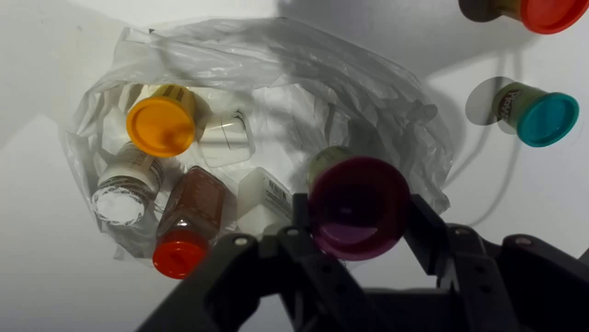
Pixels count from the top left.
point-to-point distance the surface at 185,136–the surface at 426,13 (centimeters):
23.1
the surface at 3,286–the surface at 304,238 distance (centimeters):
49.0
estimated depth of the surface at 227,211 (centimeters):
36.0
